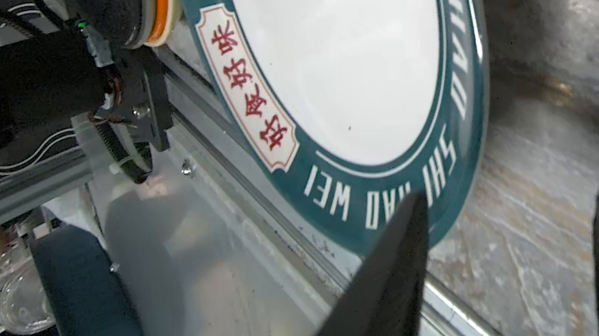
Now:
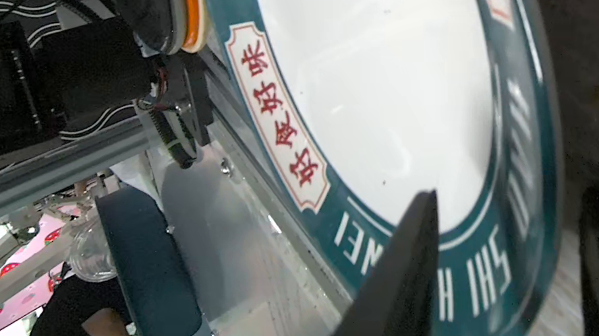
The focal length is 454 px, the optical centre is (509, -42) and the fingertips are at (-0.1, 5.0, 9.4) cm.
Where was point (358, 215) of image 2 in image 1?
[327, 165]
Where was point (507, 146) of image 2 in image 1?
[449, 51]
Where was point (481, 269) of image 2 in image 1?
[434, 167]
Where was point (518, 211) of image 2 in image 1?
[458, 98]
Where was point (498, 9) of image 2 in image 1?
out of view
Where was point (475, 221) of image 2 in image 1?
[429, 127]
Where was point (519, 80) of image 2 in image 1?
out of view
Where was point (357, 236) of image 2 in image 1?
[325, 183]
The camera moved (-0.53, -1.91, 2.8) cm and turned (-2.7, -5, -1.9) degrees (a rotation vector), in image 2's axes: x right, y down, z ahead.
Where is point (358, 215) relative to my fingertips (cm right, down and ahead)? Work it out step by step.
Same point in image 1: (327, 165)
Lens distortion: small
With the camera's turn undone = (327, 165) rotated by (2.7, 5, 1.9) degrees = (369, 129)
Shift in y = 129 - 215 = -86 px
Pixels from centre = 129 - (-42) = 171 px
Depth = (focal length * move down - pixels from centre * move ahead) / shift = (454 * (-1.91) - 171 * 2.8) / (-86) = (-867.14 - 478.8) / (-86) = -1345.94 / (-86) = 15.7 cm
Right of the camera ~ -5.2 cm
Down from the camera ~ 8.4 cm
From the fingertips = (right, down, depth) - fingertips = (-5.2, 8.4, 15.7) - (-0.1, 5.0, 9.4) = (-5.1, 3.4, 6.3) cm
If I closed now, would that point be between the fingertips? no
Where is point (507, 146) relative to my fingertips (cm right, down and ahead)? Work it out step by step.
Same point in image 1: (449, 51)
Lens distortion: small
With the camera's turn undone = (449, 51) rotated by (2.7, 5, 1.9) degrees = (487, 27)
Shift in y = 27 - 146 = -119 px
Pixels from centre = 27 - (-42) = 69 px
Depth = (focal length * move down - pixels from centre * move ahead) / shift = (454 * (-1.91) - 69 * 2.8) / (-119) = (-867.14 - 193.2) / (-119) = -1060.34 / (-119) = 8.9 cm
Right of the camera ~ 0.0 cm
Down from the camera ~ 3.5 cm
From the fingertips = (right, down, depth) - fingertips = (0.0, 3.5, 8.9) - (-0.1, 5.0, 9.4) = (0.1, -1.5, -0.5) cm
If I closed now, would that point be between the fingertips? maybe
